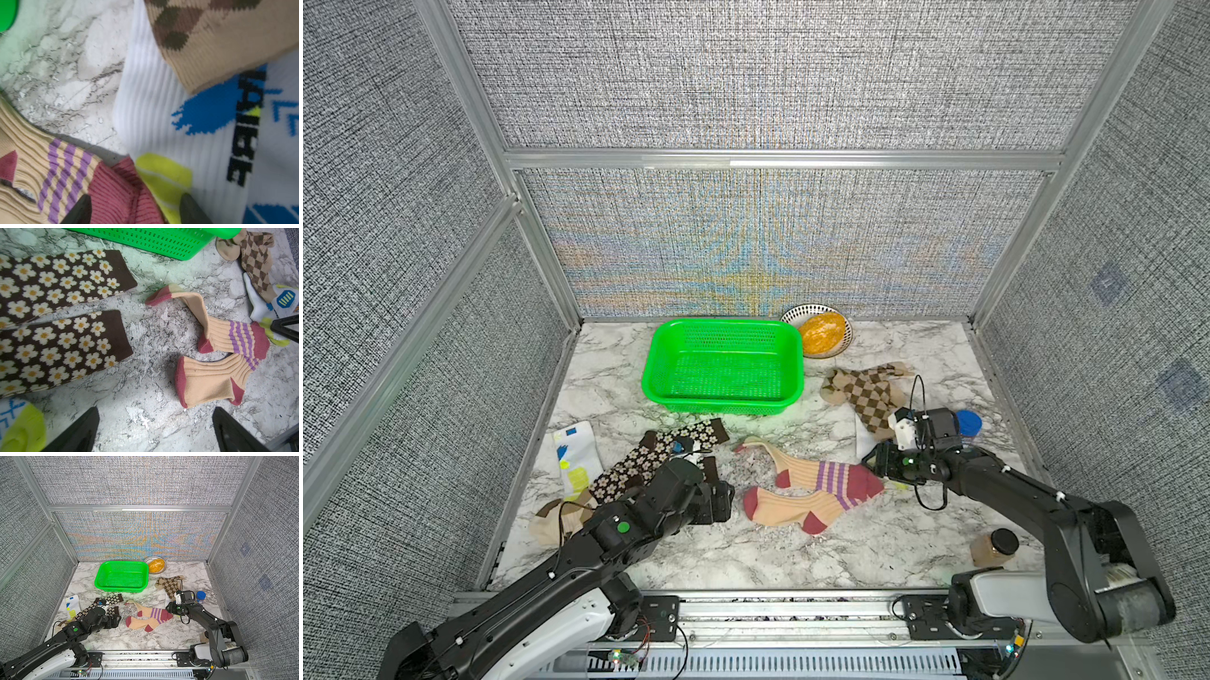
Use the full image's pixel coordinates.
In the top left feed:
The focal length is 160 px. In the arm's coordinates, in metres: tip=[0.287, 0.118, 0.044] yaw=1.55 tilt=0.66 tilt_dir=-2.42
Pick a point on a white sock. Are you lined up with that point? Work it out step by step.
White sock: at (295, 161)
Where the gripper would land if lowered vertically: (149, 191)
Gap right in the picture ≈ 0.075 m
Gap up in the picture ≈ 0.030 m
Picture right, in the arm's axes = (cos(yaw), sin(yaw)) = (cos(1.55), sin(1.55)) = (0.021, 1.000)
Picture up, in the arm's axes = (-sin(yaw), cos(yaw)) = (-1.000, 0.021)
Move = gap right * picture right + gap up * picture up = 0.075 * (0.021, 1.000) + 0.030 * (-1.000, 0.021) = (-0.028, 0.076) m
New position = tip + move = (0.287, 0.118) + (-0.028, 0.076) = (0.259, 0.194) m
Distance to move = sqrt((-0.028)^2 + 0.076^2) = 0.081 m
Lined up (within 0.02 m)? 0.081 >= 0.02, so no
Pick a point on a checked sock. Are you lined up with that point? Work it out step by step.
Checked sock: at (258, 21)
Where the gripper would land if lowered vertically: (149, 191)
Gap right in the picture ≈ 0.060 m
Gap up in the picture ≈ 0.093 m
Picture right, in the arm's axes = (cos(yaw), sin(yaw)) = (cos(1.55), sin(1.55)) = (0.021, 1.000)
Picture up, in the arm's axes = (-sin(yaw), cos(yaw)) = (-1.000, 0.021)
Move = gap right * picture right + gap up * picture up = 0.060 * (0.021, 1.000) + 0.093 * (-1.000, 0.021) = (-0.092, 0.062) m
New position = tip + move = (0.287, 0.118) + (-0.092, 0.062) = (0.195, 0.180) m
Distance to move = sqrt((-0.092)^2 + 0.062^2) = 0.111 m
Lined up (within 0.02 m)? 0.111 >= 0.02, so no
